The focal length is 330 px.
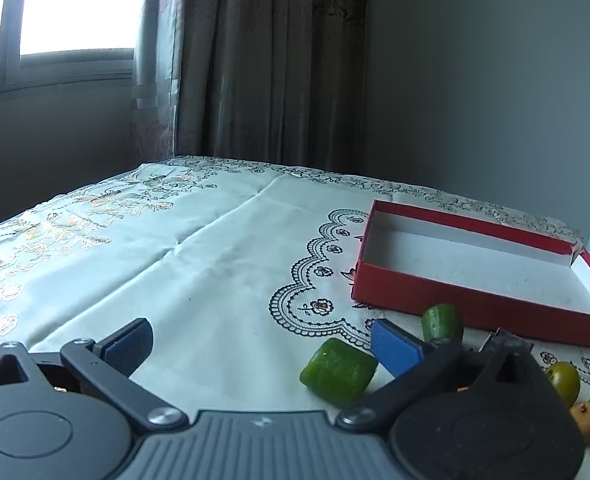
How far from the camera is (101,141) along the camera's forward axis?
2.446ft

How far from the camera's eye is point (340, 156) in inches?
52.15

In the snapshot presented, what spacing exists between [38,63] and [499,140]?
4.744 ft

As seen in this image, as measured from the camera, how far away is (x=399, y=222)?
15.93 inches

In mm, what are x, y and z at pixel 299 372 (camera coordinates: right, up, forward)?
(4, -80, 189)

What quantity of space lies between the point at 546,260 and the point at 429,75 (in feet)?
3.29

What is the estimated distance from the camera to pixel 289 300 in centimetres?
25.8

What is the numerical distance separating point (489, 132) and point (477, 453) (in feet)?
4.13

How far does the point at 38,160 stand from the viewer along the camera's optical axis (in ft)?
2.08

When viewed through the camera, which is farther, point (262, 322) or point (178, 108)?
point (178, 108)

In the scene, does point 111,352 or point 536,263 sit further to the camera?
point 536,263

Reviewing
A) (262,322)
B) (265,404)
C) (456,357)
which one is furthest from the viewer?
(262,322)

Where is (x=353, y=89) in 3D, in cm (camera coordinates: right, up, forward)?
(25.3, 61.6, 125.9)

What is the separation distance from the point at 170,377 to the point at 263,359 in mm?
58

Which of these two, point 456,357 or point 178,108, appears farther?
point 178,108

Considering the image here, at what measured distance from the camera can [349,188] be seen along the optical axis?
57.8cm

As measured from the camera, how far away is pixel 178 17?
0.63m

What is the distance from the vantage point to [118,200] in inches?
16.69

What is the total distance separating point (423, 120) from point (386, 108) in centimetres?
16.4

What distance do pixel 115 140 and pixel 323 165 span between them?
0.79 meters

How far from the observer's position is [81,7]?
59.0 cm

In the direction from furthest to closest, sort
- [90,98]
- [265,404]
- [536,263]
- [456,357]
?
[90,98] > [536,263] > [265,404] > [456,357]

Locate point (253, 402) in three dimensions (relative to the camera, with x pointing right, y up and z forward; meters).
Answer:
(-0.021, -0.088, 0.164)
